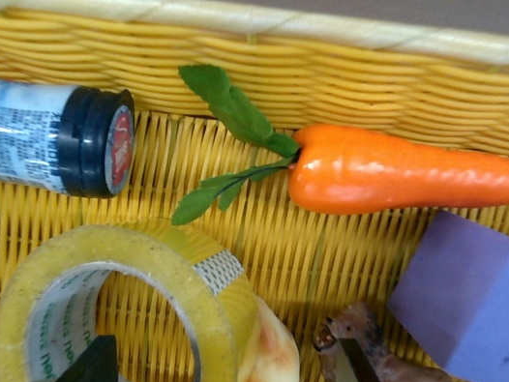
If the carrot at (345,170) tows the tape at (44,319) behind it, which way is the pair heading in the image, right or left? right
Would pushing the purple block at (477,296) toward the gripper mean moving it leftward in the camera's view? yes
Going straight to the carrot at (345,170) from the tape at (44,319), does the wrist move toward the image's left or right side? right
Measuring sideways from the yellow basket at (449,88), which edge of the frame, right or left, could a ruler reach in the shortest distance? right
